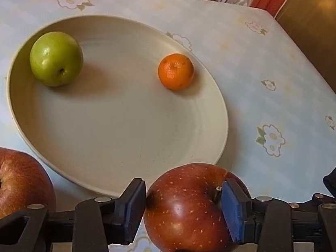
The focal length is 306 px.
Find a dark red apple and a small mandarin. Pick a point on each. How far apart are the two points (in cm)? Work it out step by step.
Dark red apple: pixel (190, 211), depth ~ 14.1 cm
Small mandarin: pixel (175, 71), depth ~ 28.8 cm
Offset across the image ~ 8.7 cm
Depth offset = 28.8 - 14.1 = 14.7 cm
Distance = sqrt(offset across the image**2 + depth offset**2) = sqrt(8.7**2 + 14.7**2) = 17.1 cm
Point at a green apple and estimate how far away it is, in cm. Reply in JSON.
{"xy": [56, 58], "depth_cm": 22.0}
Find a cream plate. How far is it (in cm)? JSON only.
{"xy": [123, 140], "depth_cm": 24.8}
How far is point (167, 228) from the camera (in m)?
0.142
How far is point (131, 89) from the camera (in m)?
0.284
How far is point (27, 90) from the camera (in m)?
0.221
